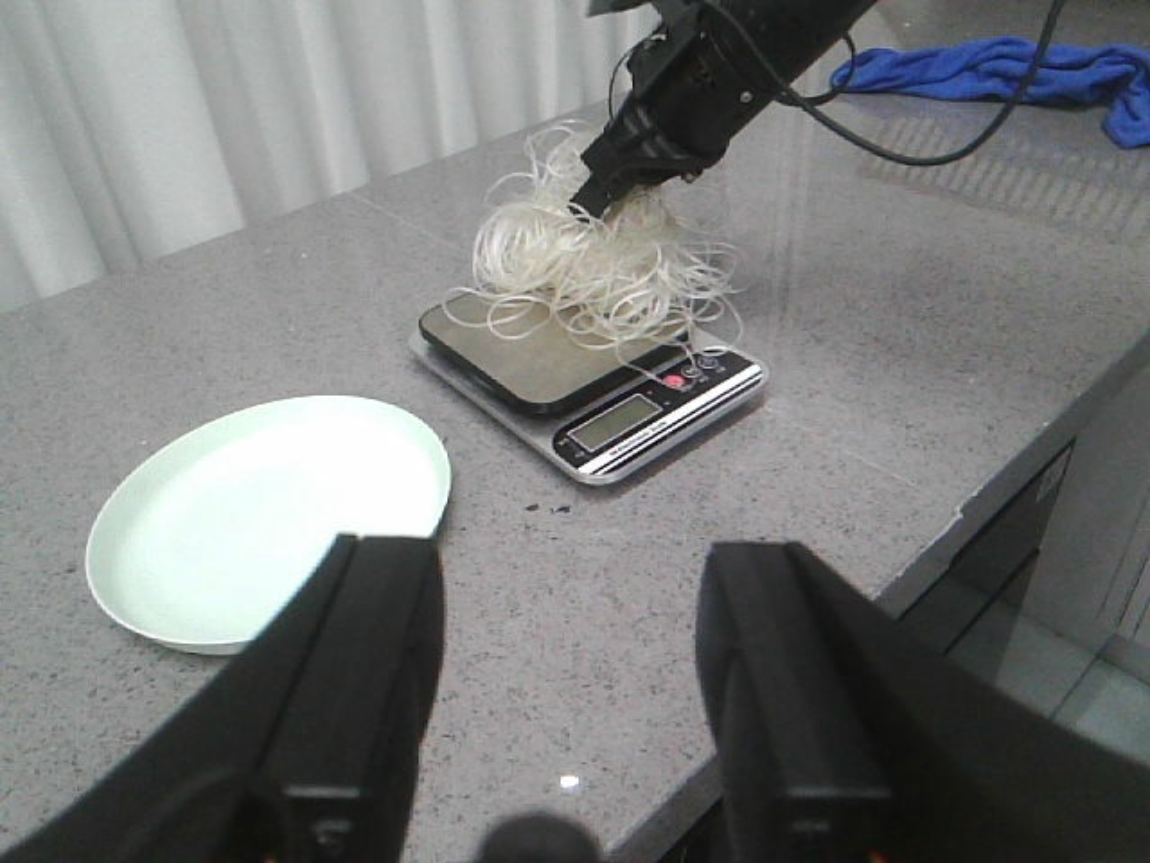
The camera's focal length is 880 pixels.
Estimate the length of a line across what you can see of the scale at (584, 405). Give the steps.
Physical size: about 18.0 cm
Opposite edges: (434, 371), (715, 420)
Size in pixels = sqrt((715 - 434)^2 + (420 - 371)^2) = 285 px
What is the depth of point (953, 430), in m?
0.500
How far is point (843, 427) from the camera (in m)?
0.508
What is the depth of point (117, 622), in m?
0.428
